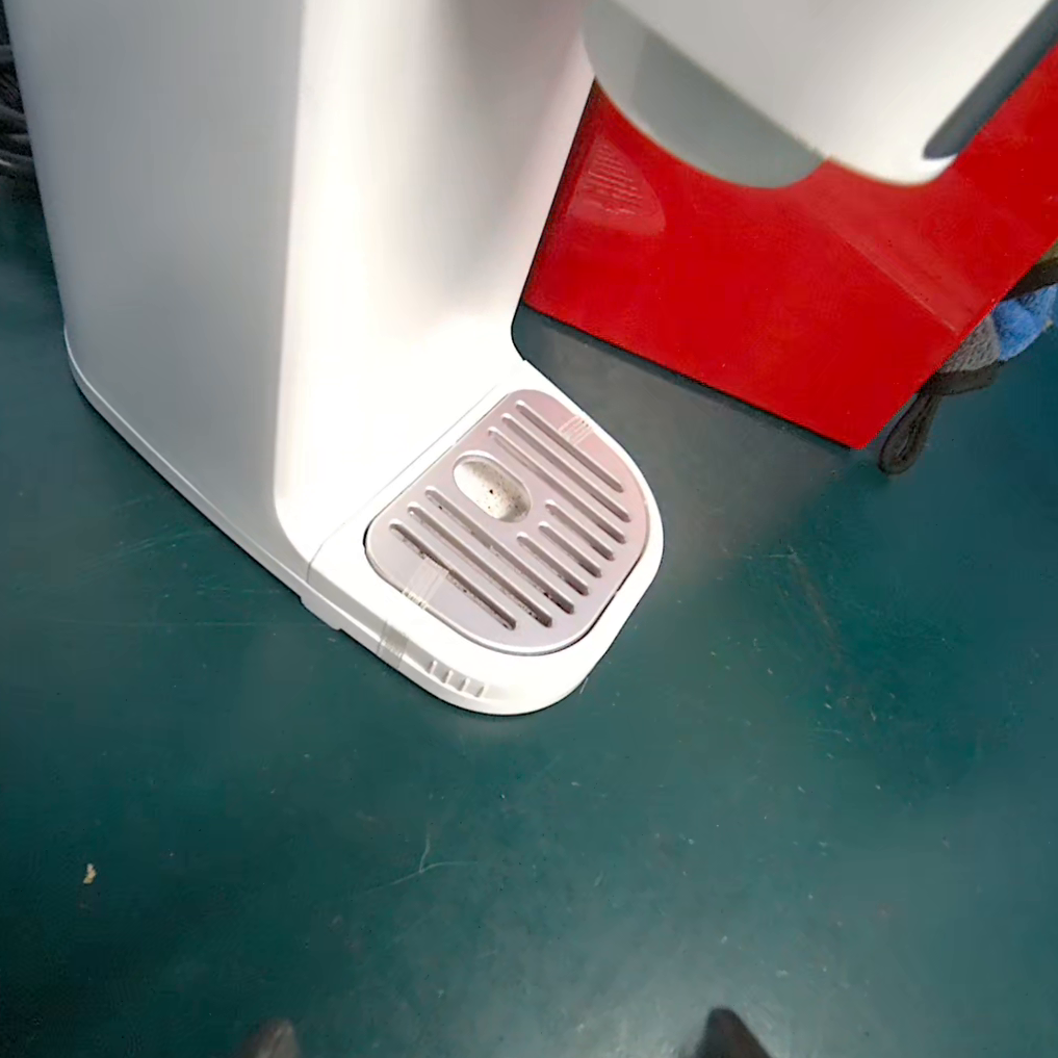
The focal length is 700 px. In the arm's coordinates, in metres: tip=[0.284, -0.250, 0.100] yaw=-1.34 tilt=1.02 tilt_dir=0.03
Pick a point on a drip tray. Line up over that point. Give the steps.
Drip tray: at (512, 539)
Where the gripper would land: (388, 1001)
Offset right in the picture ≈ 0.026 m
Offset up in the picture ≈ 0.114 m
Picture right, in the arm's axes = (cos(yaw), sin(yaw)) = (cos(-1.34), sin(-1.34)) = (0.229, -0.973)
Picture up, in the arm's axes = (-sin(yaw), cos(yaw)) = (0.973, 0.229)
Move = offset right × picture right + offset up × picture up = 0.026 × (0.229, -0.973) + 0.114 × (0.973, 0.229) = (0.117, 0.001) m
New position = tip + move = (0.284, -0.250) + (0.117, 0.001) = (0.401, -0.249) m
Distance to move = √(0.117² + 0.001²) = 0.117 m
Lined up to begin with (within 0.02 m)? 0.117 ≥ 0.02, so no
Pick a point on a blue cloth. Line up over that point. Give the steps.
Blue cloth: at (1011, 327)
Where the gripper would land: (388, 1001)
Offset right in the picture ≈ 0.257 m
Offset up in the picture ≈ 0.250 m
Picture right, in the arm's axes = (cos(yaw), sin(yaw)) = (cos(-1.34), sin(-1.34)) = (0.229, -0.973)
Picture up, in the arm's axes = (-sin(yaw), cos(yaw)) = (0.973, 0.229)
Move = offset right × picture right + offset up × picture up = 0.257 × (0.229, -0.973) + 0.250 × (0.973, 0.229) = (0.302, -0.193) m
New position = tip + move = (0.284, -0.250) + (0.302, -0.193) = (0.586, -0.443) m
Distance to move = √(0.302² + (-0.193)²) = 0.358 m
Lined up to begin with (within 0.02 m)? 0.358 ≥ 0.02, so no
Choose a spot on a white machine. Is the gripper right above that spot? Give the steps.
White machine: at (304, 123)
Where the gripper would land: (388, 1001)
Offset right in the picture ≈ -0.043 m
Offset up in the picture ≈ 0.118 m
Picture right, in the arm's axes = (cos(yaw), sin(yaw)) = (cos(-1.34), sin(-1.34)) = (0.229, -0.973)
Picture up, in the arm's axes = (-sin(yaw), cos(yaw)) = (0.973, 0.229)
Move = offset right × picture right + offset up × picture up = -0.043 × (0.229, -0.973) + 0.118 × (0.973, 0.229) = (0.105, 0.069) m
New position = tip + move = (0.284, -0.250) + (0.105, 0.069) = (0.389, -0.181) m
Distance to move = √(0.105² + 0.069²) = 0.126 m
Lined up (within 0.02 m)? 0.126 ≥ 0.02, so no
